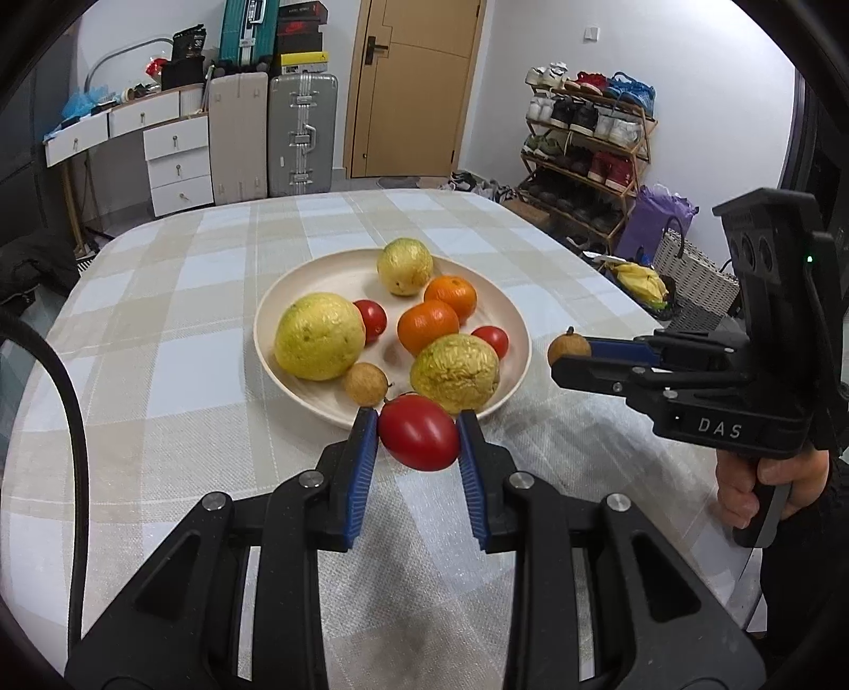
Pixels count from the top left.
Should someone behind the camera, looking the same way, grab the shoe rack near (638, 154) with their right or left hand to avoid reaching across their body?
Right.
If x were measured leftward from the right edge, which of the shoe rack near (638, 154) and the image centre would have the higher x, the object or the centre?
The centre.
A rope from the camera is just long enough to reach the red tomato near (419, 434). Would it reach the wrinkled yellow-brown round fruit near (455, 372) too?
No.
